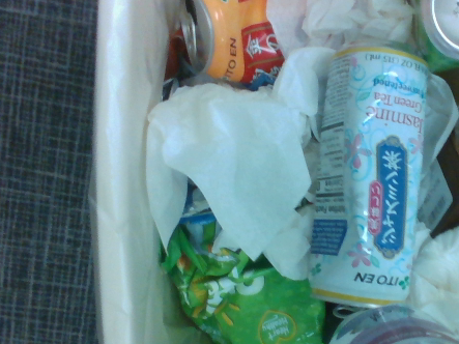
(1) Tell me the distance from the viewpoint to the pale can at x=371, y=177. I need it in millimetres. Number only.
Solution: 328
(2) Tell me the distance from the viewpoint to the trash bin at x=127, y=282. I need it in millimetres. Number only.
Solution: 273
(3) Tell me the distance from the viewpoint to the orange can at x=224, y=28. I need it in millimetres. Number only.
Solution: 346
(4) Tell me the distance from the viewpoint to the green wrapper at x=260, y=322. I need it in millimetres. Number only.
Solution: 383
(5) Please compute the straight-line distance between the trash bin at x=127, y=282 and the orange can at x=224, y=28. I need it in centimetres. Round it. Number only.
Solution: 15
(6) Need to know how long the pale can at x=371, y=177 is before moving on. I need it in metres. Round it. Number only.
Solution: 0.14
